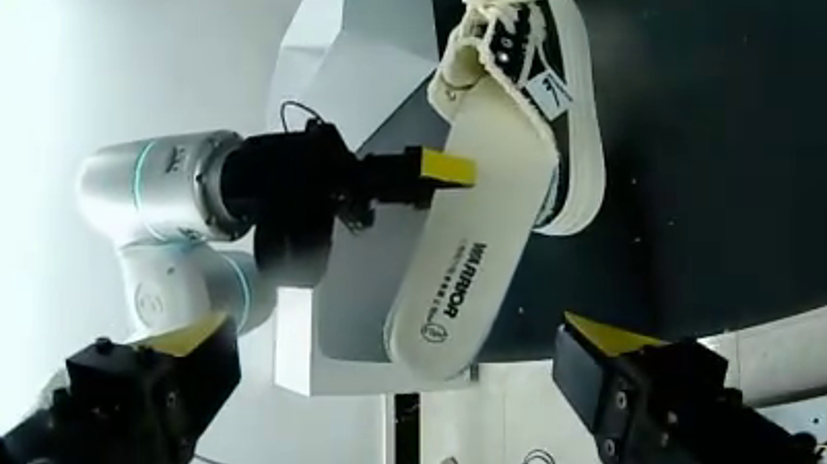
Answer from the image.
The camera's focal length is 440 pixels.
the insole at 475,232 measured width (centimetres): 6.7
camera depth of the insole at 475,232 (centimetres): 27.9
